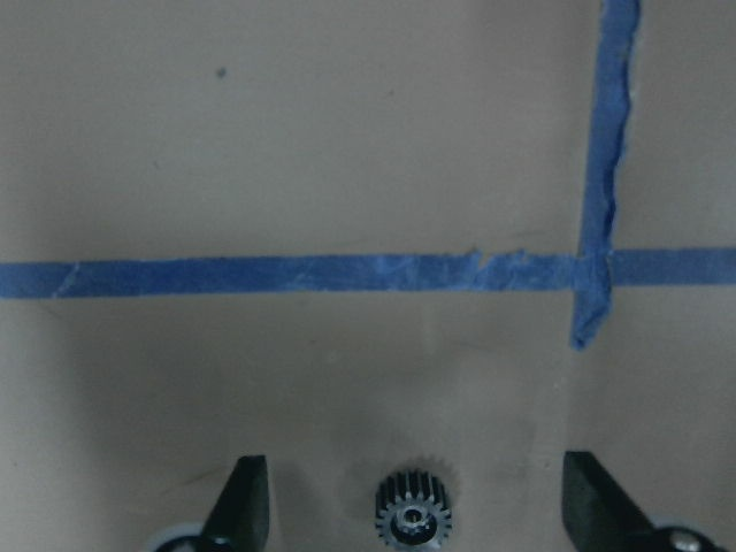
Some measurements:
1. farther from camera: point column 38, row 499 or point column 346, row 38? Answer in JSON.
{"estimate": "point column 38, row 499"}
